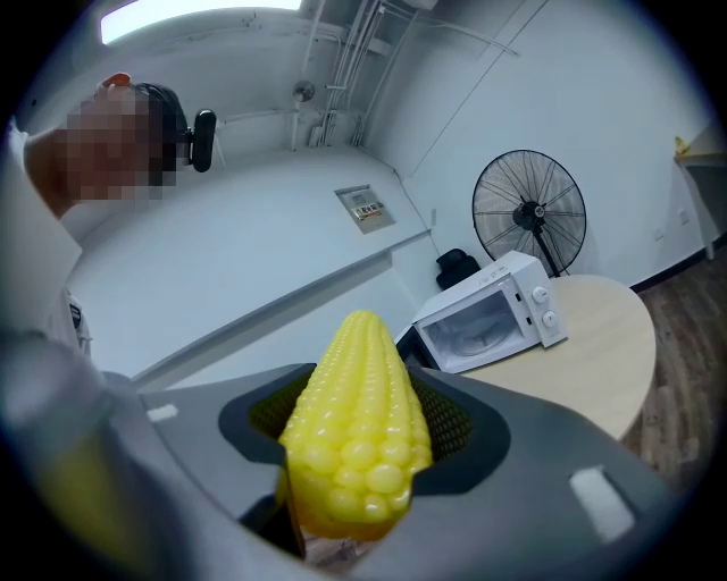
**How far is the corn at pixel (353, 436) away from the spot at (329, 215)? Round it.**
154 centimeters

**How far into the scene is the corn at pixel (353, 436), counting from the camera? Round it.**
6 centimeters

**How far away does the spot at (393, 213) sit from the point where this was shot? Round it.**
169 centimeters

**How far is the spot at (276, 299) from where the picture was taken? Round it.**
105 centimeters

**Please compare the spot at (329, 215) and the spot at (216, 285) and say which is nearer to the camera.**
the spot at (216, 285)

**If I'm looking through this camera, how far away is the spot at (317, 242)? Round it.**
129 centimeters

